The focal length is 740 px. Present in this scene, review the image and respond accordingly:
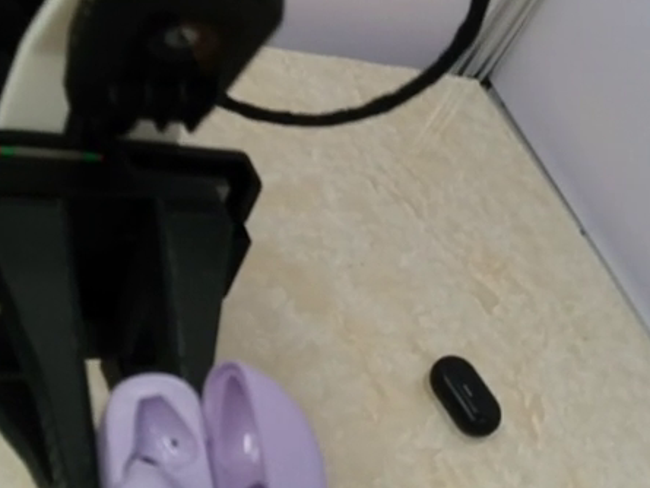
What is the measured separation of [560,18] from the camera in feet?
2.854

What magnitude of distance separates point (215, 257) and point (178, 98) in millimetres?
46

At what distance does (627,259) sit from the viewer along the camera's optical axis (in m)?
0.791

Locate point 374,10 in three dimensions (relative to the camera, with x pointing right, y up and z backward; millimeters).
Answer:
(60, 278, -865)

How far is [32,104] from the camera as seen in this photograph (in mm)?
182

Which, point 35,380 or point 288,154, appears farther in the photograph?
point 288,154

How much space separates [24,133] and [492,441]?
0.451 m

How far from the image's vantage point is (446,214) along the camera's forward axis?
0.711 metres

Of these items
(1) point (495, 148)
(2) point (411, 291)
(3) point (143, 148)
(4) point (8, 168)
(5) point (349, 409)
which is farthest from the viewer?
(1) point (495, 148)

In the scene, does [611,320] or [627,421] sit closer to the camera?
[627,421]

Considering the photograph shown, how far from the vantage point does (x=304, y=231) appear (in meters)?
0.611

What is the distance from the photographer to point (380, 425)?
1.680 feet

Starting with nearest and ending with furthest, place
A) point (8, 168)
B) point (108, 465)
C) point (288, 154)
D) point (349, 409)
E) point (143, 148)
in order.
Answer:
point (108, 465) → point (8, 168) → point (143, 148) → point (349, 409) → point (288, 154)

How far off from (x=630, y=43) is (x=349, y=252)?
429 millimetres

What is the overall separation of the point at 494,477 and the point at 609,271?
357 mm

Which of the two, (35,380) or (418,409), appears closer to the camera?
(35,380)

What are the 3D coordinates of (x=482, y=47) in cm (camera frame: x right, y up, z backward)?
(20.9, 25.8, -95.3)

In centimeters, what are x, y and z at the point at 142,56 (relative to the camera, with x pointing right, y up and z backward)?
(-3.7, 3.8, -14.5)

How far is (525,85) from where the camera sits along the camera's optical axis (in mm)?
925

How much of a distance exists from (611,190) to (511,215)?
0.467ft

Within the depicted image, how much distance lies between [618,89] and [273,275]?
480mm

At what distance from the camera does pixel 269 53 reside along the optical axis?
2.537 ft

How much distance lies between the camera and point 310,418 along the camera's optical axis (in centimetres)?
49.3
